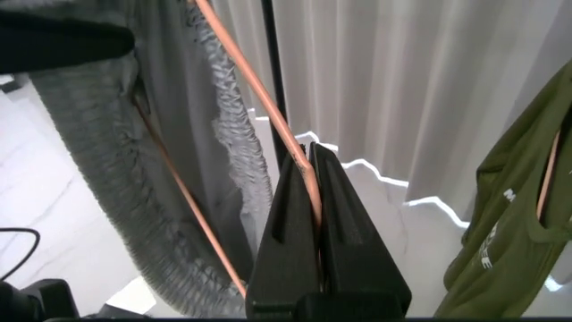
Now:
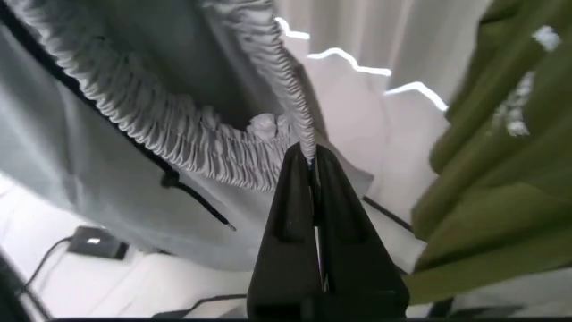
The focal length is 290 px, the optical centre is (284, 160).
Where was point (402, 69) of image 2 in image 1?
[420, 185]
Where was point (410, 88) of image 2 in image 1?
[428, 201]
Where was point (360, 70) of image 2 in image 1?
[383, 180]
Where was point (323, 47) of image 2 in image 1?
[350, 158]
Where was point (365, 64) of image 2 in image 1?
[388, 176]
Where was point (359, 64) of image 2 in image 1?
[382, 175]
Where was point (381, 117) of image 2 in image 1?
[400, 227]
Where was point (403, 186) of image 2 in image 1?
[421, 299]
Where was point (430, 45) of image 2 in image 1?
[444, 168]
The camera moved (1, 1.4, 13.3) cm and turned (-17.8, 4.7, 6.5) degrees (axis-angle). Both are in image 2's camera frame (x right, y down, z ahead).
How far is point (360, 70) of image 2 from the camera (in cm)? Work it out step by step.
In image 1: (383, 180)
Lens distortion: small
Corrected for the turn = (383, 180) rotated by (17.8, -4.7, -6.5) degrees = (356, 79)
Disparity in y = 79 − 70 = 9 px, too small to triangulate
Estimated depth ≈ 136.5 cm
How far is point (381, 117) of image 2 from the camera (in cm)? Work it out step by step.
In image 1: (400, 227)
Lens distortion: small
Corrected for the turn = (400, 227) rotated by (17.8, -4.7, -6.5) degrees = (373, 124)
Disparity in x = 373 − 381 = -8 px, too small to triangulate
Estimated depth ≈ 122.8 cm
